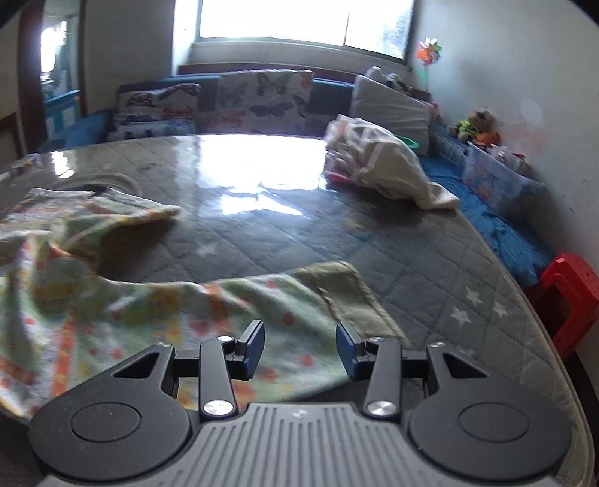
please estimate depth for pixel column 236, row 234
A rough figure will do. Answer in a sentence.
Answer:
Pixel column 236, row 234 lies at roughly 1 foot from the camera.
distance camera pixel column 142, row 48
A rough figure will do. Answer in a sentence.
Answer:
Seen from the camera, pixel column 142, row 48 lies at a depth of 4 feet.
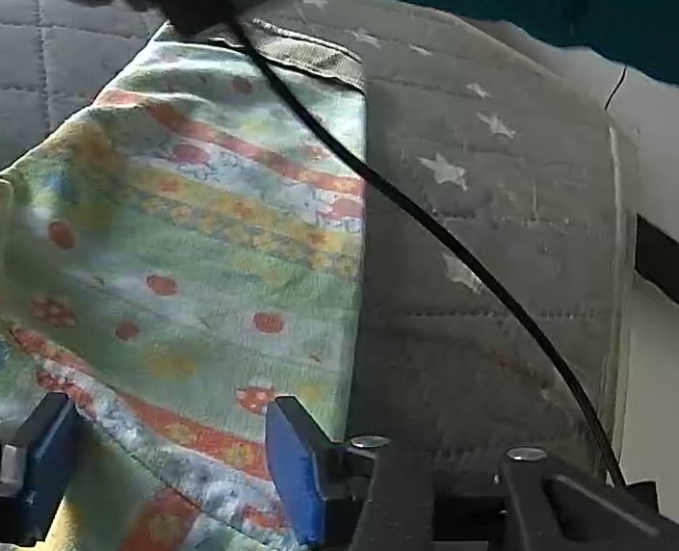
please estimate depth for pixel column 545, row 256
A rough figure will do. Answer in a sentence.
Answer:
Pixel column 545, row 256 lies at roughly 1 foot from the camera.
